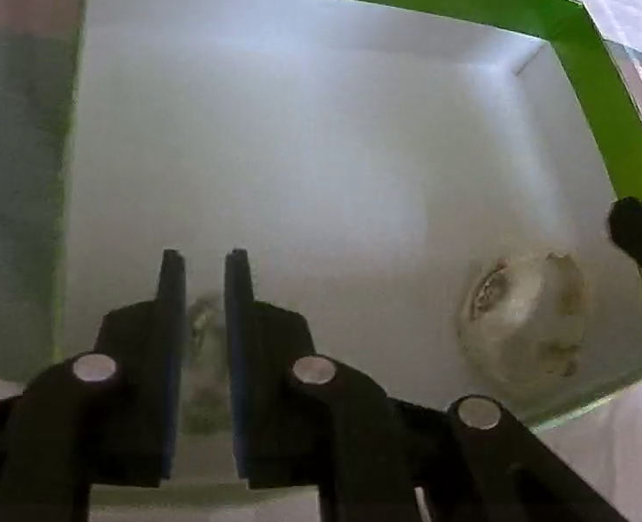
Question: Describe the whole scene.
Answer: A black two-fingered gripper reaches in from the bottom over a shallow white box or tray with a green rim. Inside, a roundish translucent object sits on the right, and a blurry, dull greenish shape shows between the gripper's fingers. Pale fabric-like surfaces are visible around the edges.

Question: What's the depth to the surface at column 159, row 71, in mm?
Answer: 220 millimetres

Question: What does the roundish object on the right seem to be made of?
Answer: It seems to be made of clear or translucent plastic or glass.

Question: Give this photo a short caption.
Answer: Gripper reaching into a green-rimmed white box

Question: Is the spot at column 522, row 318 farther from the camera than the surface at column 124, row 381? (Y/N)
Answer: Y

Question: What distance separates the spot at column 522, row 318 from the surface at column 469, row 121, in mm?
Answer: 122 millimetres

